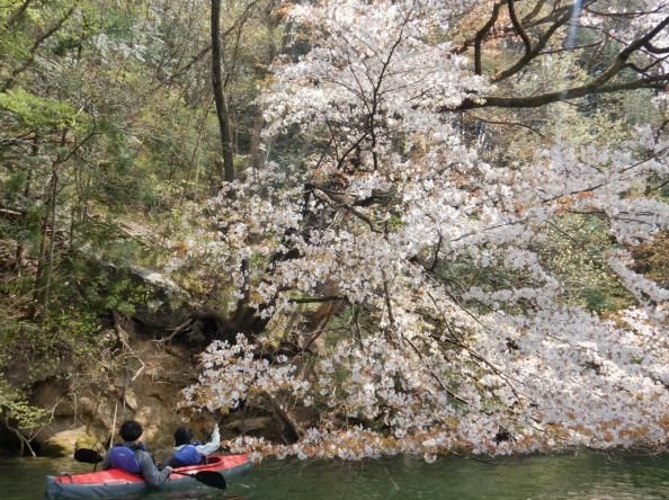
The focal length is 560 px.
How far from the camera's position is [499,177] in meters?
6.45

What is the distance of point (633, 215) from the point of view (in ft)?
18.7

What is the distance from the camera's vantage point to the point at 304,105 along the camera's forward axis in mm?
7353

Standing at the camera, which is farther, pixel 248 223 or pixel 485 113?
pixel 485 113

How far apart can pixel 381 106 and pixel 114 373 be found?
5.86 meters

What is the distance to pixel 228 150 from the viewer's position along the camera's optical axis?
8.51 metres

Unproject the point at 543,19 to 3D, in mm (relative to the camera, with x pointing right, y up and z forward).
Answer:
(3132, 3463, 8492)

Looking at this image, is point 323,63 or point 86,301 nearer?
point 323,63

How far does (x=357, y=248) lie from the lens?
6432mm

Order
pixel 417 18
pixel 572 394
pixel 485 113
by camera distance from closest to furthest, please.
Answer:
pixel 572 394 < pixel 417 18 < pixel 485 113

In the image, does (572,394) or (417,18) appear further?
(417,18)

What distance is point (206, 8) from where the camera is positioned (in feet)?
45.5

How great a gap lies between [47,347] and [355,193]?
5.26m

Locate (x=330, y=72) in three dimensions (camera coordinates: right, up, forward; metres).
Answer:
(-0.05, 2.23, 7.04)

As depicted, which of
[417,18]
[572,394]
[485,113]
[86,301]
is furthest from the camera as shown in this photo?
[485,113]

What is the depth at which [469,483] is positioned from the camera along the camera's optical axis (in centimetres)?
794

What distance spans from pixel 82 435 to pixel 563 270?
9.63 m

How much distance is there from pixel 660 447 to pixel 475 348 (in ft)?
17.7

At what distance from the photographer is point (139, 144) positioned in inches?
401

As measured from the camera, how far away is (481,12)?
915 cm

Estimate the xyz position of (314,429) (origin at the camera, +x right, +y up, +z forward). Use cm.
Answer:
(-25, -227, 717)

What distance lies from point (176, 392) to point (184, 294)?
5.36 ft

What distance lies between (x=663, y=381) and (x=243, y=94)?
10.8 meters
